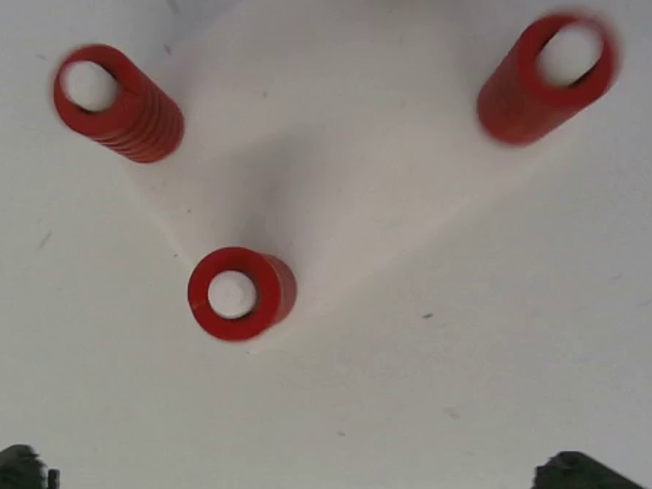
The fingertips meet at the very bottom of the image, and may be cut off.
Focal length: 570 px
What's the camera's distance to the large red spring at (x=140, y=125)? 19.2 cm
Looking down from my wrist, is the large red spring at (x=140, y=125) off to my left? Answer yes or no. Yes
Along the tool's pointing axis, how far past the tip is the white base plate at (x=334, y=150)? 15.6 cm
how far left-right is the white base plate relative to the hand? 2.0 cm right
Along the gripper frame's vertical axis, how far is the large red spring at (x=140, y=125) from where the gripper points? 3.5 cm up
